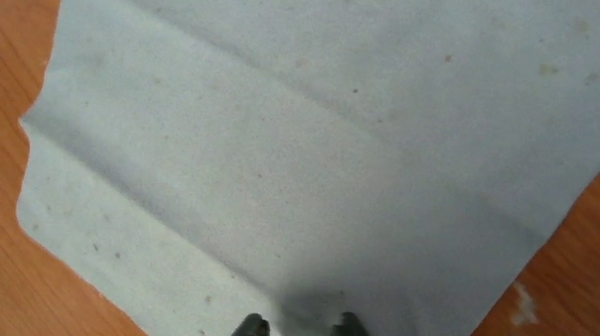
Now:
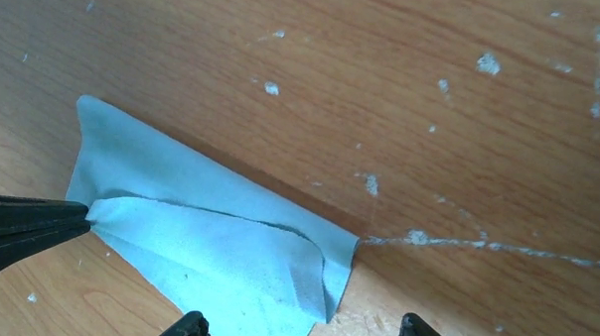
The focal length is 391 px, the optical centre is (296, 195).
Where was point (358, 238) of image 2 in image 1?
out of view
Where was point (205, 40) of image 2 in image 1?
out of view
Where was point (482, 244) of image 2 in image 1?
out of view
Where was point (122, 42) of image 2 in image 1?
out of view
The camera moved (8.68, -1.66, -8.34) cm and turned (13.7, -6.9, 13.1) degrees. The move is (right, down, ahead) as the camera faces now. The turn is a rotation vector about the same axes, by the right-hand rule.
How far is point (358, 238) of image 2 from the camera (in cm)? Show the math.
Same point in image 1: out of view, so can't triangulate
Depth by eye ~ 12.4 cm
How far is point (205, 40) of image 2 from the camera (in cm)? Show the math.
Same point in image 1: out of view, so can't triangulate
Depth by eye ~ 14.6 cm
